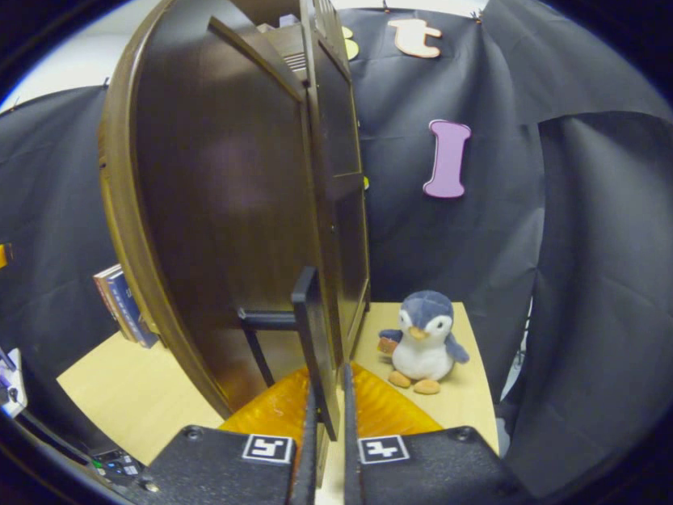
Does the point at x=433, y=86 lie beyond 110 cm of the camera? Reply YES or NO.

NO

which one is more distant the penguin plush at x=422, y=345 or the point at x=456, y=179

the point at x=456, y=179

The point at x=474, y=117 to the penguin plush at x=422, y=345, how far?

about 83.5 cm

distance camera the point at x=474, y=117

about 68.3 cm

Answer this for the image: the point at x=384, y=419 closer to the camera than the point at x=400, y=251? Reply YES or NO.

YES

What's the as-the-crow-flies distance from the point at x=400, y=251 to the point at x=384, y=419?

about 84.2 cm

Find the distance between the point at x=456, y=113 and the camera.

about 69.3 cm

